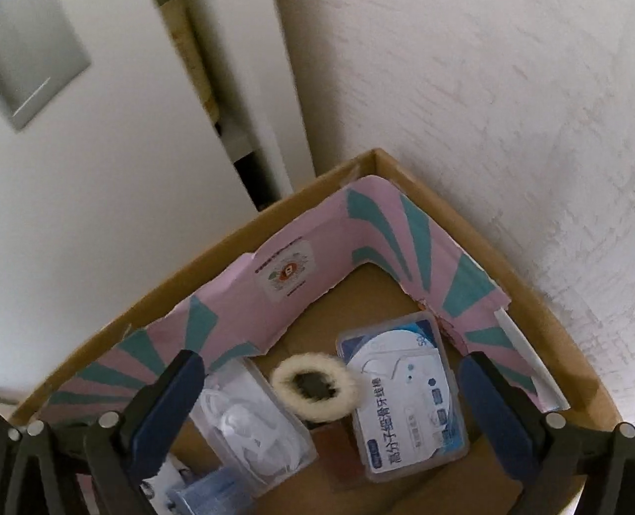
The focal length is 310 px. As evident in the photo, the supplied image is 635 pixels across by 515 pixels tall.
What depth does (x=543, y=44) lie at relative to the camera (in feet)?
0.241

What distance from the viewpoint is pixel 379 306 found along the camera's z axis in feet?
0.637

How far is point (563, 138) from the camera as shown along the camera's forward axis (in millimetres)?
92

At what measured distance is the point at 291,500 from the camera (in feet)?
0.472

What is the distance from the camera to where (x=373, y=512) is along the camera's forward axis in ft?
0.439

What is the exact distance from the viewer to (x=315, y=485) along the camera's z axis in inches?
5.80

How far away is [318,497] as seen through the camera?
0.470 ft
